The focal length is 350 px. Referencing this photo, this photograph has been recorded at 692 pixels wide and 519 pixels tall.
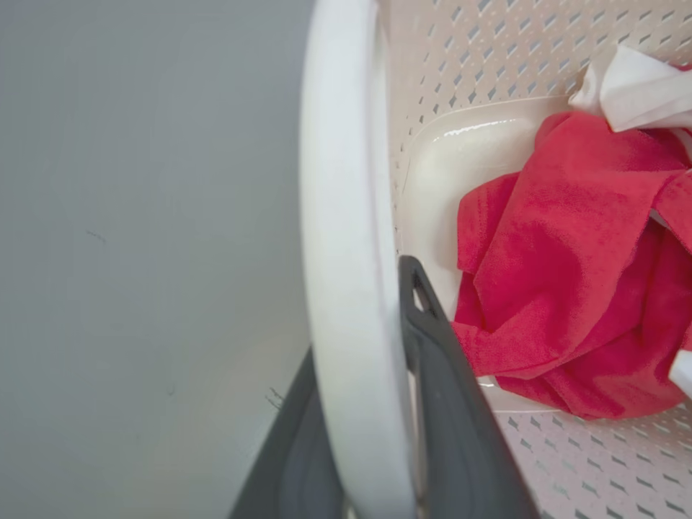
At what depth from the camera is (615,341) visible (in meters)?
0.162

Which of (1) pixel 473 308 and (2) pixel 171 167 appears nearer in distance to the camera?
(1) pixel 473 308

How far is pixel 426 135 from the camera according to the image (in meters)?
0.202

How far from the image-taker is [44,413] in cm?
29.2

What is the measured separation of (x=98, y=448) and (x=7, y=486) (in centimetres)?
8.5

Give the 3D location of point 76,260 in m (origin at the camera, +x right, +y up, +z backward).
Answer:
(-0.221, -0.001, -0.298)

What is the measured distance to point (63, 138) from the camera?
0.301m

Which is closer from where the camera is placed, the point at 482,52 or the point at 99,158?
the point at 482,52

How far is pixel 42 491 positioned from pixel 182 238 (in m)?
0.226

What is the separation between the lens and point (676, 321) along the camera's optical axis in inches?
5.65

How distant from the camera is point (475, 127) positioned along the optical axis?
20.6 centimetres

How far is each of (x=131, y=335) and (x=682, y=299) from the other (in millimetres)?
359

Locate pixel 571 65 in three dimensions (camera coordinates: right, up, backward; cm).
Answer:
(12.3, 10.6, -17.6)

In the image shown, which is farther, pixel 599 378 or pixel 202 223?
pixel 202 223

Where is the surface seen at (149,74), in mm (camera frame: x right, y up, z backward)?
(-167, 158, -300)

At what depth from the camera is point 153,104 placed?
0.299 meters

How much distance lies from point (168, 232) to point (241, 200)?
2.91 inches

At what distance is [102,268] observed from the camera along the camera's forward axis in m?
0.298

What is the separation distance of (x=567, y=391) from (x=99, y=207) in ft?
1.180

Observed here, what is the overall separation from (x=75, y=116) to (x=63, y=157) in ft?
0.120

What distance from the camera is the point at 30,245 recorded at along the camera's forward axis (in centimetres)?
29.8
